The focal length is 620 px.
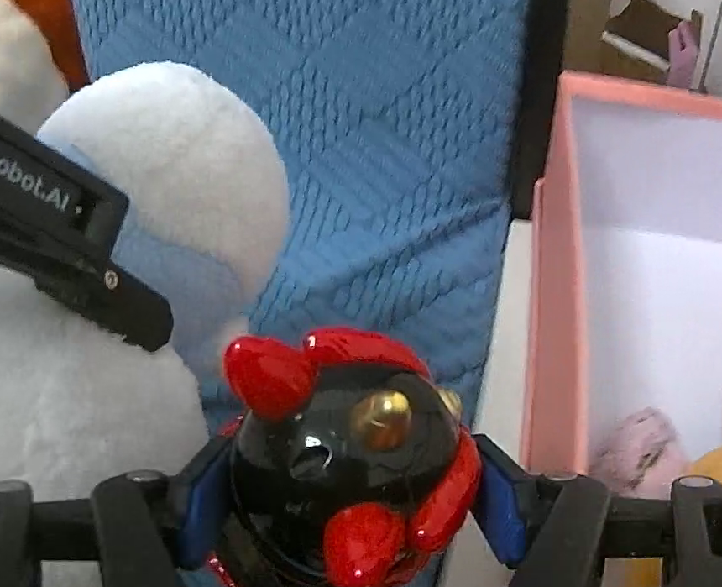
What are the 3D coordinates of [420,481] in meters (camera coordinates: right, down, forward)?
(0.011, 0.034, 0.110)

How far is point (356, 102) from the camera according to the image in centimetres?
43.7

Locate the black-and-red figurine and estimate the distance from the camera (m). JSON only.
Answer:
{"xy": [346, 461], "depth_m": 0.110}

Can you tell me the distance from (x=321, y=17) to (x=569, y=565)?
1.321 ft

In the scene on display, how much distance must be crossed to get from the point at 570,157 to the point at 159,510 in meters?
0.266

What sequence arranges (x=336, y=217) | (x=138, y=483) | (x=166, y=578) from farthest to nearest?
(x=336, y=217) → (x=138, y=483) → (x=166, y=578)

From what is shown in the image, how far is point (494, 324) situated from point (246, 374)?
0.935 feet

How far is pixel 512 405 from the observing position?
0.331 metres

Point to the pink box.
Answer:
(556, 318)

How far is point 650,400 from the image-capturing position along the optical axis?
13.30 inches

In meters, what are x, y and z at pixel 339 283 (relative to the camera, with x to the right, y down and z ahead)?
(-0.014, -0.007, 0.401)

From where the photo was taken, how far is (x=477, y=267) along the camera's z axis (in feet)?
1.321

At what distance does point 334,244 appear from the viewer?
43.3 centimetres

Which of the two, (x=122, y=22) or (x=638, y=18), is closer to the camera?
(x=122, y=22)

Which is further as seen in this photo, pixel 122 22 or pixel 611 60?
pixel 611 60

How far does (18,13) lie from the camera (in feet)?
1.378

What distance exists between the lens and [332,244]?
0.433m

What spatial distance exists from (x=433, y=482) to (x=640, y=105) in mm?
329

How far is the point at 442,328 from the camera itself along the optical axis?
372mm
